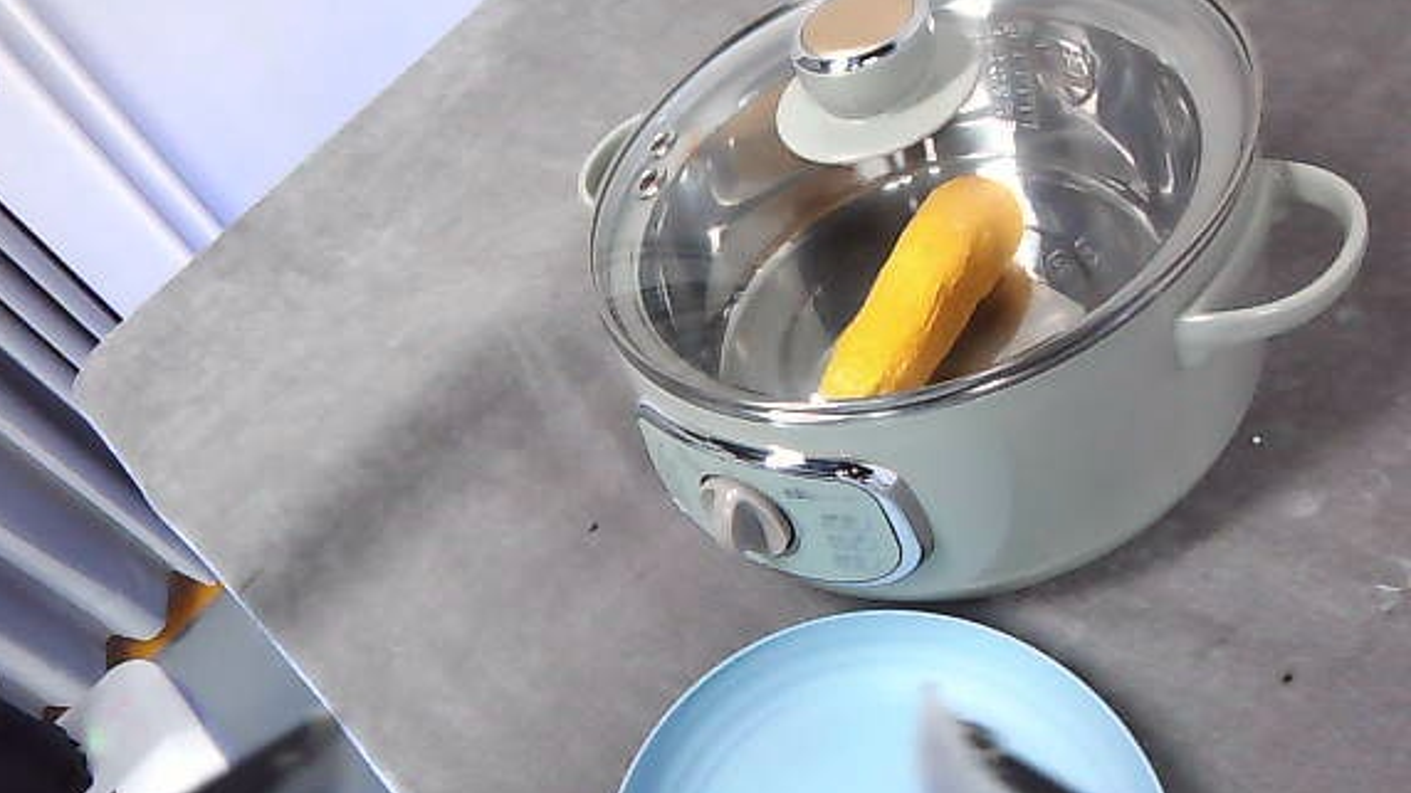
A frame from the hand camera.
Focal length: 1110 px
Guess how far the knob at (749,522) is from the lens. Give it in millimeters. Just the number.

404

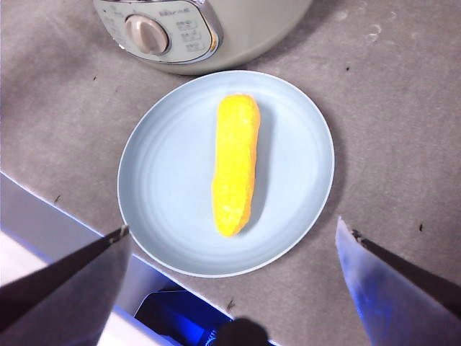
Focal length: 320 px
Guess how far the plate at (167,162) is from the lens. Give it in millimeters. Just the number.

328

